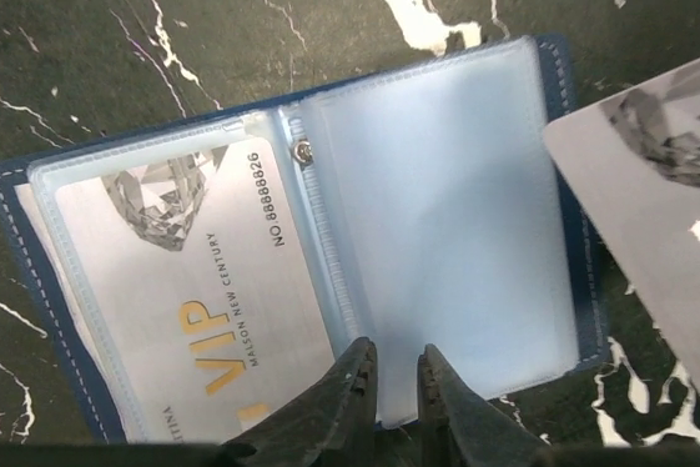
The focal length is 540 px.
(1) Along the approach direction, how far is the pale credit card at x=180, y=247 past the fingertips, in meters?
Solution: About 0.023m, forward only.
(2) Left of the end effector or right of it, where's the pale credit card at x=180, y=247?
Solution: Left for the pale credit card at x=180, y=247.
